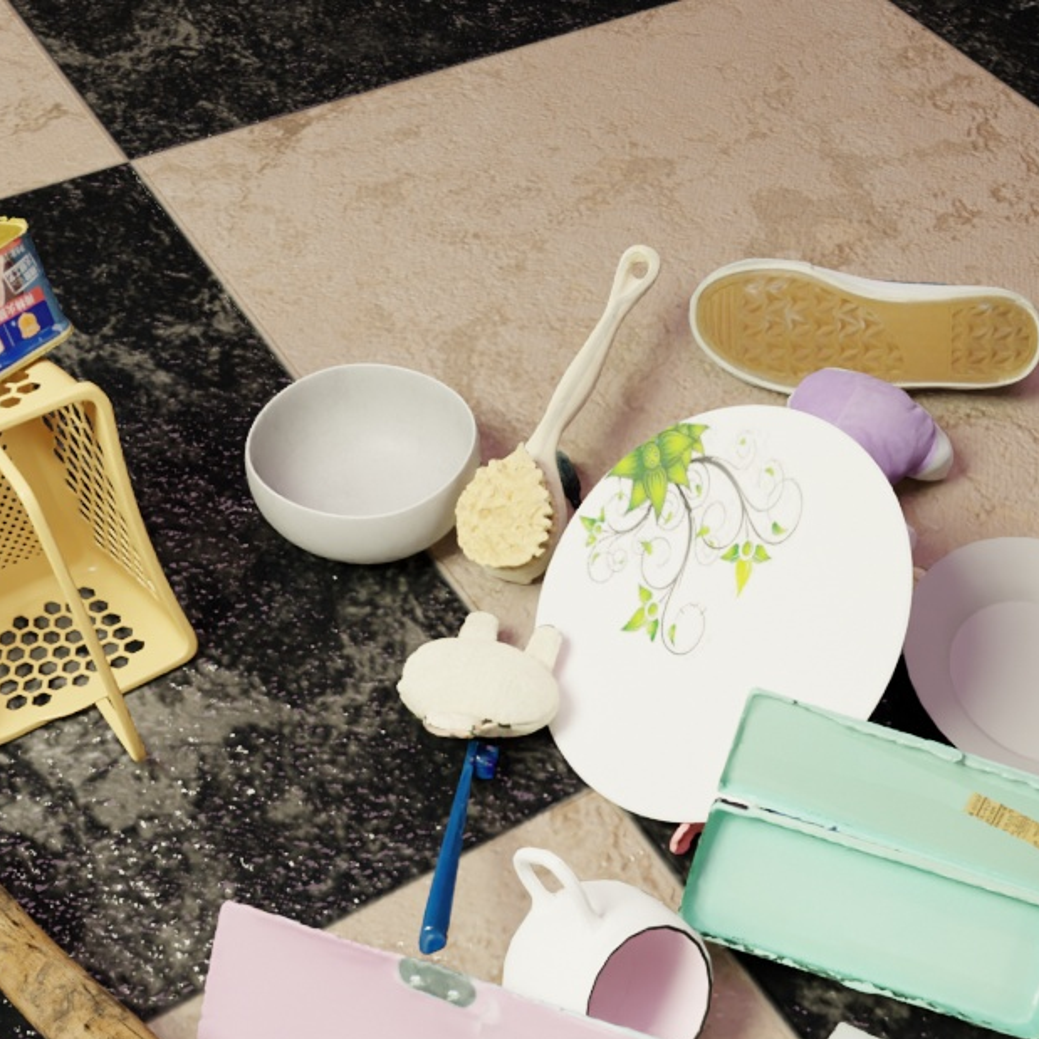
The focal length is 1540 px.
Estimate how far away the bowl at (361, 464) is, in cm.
91.5
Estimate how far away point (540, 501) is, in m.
0.91
